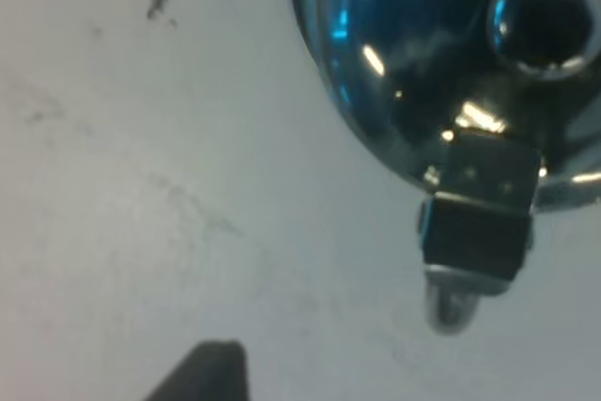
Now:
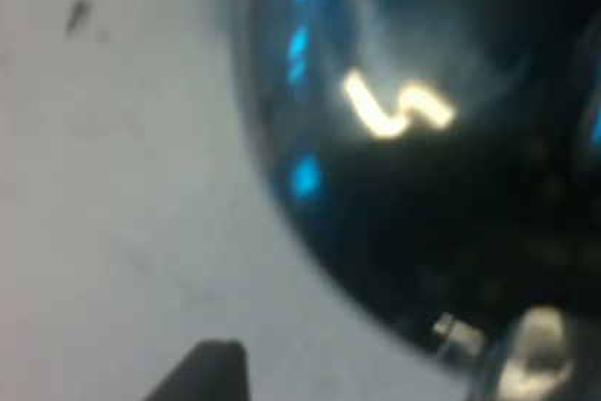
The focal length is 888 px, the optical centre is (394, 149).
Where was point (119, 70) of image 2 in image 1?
[180, 50]
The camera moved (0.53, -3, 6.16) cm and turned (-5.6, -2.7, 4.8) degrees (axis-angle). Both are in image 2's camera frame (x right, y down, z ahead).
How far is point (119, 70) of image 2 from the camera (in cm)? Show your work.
Same point in image 1: (180, 50)
Lens distortion: small
Corrected for the turn = (180, 50) rotated by (5.6, 2.7, -4.8) degrees = (210, -21)
Shift in x = 210 - 119 = 91 px
Pixels from centre = 210 - 394 = -184 px
Depth = (focal length · move right - pixels from centre · move ahead) / shift = (888 · 0.53 - (-184) · 6.16) / 91 = (470.64 - (-1133.44)) / 91 = 1604.08 / 91 = 17.6 cm
